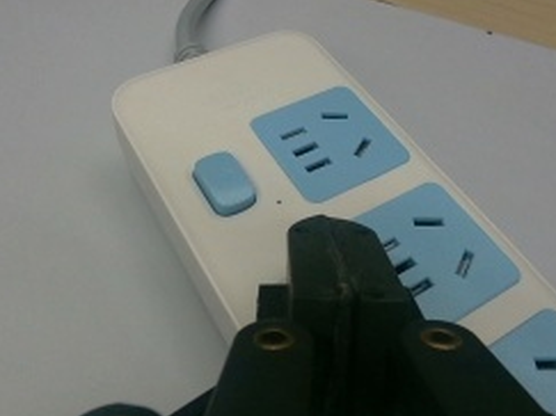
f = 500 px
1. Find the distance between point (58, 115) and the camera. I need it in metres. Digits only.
0.182
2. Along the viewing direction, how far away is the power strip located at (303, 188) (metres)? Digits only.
0.128
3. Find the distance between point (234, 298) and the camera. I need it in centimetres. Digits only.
11.0
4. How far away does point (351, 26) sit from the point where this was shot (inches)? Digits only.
8.7
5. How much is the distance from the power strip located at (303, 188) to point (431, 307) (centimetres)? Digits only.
4.3
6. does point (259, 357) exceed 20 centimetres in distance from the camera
no
